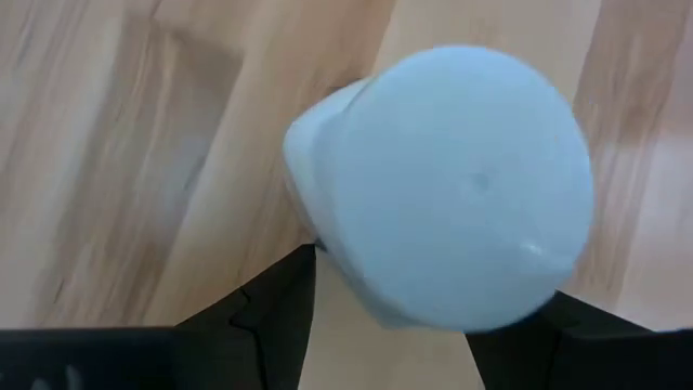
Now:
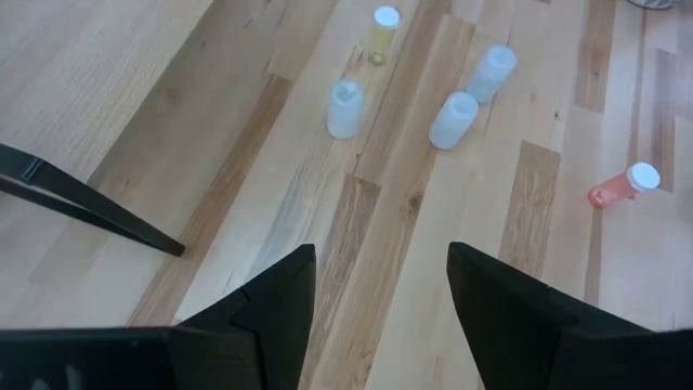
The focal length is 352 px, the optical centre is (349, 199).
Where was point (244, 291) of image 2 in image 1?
on the gripper
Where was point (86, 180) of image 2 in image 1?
out of view
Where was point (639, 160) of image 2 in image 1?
out of view
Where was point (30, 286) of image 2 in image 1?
out of view
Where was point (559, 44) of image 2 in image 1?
out of view
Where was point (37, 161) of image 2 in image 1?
out of view
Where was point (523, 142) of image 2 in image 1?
out of view
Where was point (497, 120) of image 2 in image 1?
out of view
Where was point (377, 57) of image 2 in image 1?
out of view
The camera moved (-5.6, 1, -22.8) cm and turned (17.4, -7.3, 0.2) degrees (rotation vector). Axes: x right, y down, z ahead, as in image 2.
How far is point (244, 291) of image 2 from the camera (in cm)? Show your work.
Match in image 1: it moves with the camera, so can't triangulate
Depth by eye ≈ 7.3 cm
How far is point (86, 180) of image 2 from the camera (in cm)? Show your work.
Match in image 1: out of view, so can't triangulate
Depth by eye ≈ 18.6 cm
